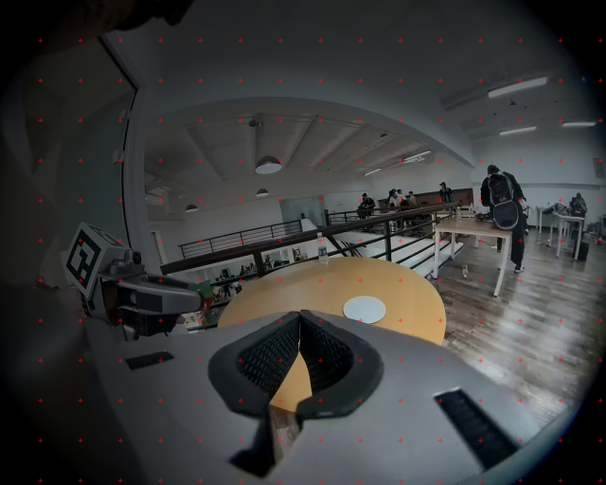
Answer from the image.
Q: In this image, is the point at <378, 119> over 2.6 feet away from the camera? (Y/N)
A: Y
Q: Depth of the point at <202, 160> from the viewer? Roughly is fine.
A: 12 feet
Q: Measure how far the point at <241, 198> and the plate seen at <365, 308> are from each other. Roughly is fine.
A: 22 feet
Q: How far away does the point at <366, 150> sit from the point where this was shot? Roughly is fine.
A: 16 feet
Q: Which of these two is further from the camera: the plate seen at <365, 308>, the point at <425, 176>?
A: The point at <425, 176>
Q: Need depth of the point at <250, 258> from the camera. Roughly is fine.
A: 23 feet
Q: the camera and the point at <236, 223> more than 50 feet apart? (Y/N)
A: N
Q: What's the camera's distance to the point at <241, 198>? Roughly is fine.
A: 20 feet
